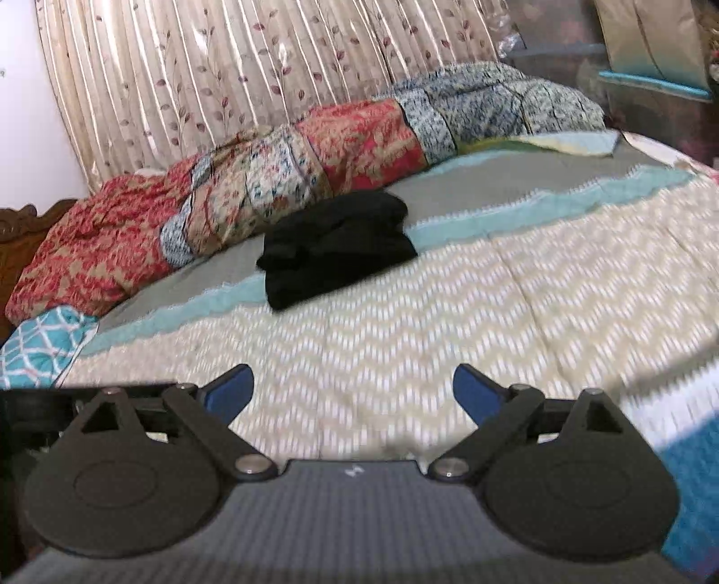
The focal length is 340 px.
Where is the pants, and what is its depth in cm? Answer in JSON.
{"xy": [337, 246], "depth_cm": 41.9}
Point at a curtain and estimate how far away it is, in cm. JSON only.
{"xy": [233, 75], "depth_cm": 104.0}
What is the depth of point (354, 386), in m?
0.290
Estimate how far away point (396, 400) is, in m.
0.260
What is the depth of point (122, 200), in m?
0.951
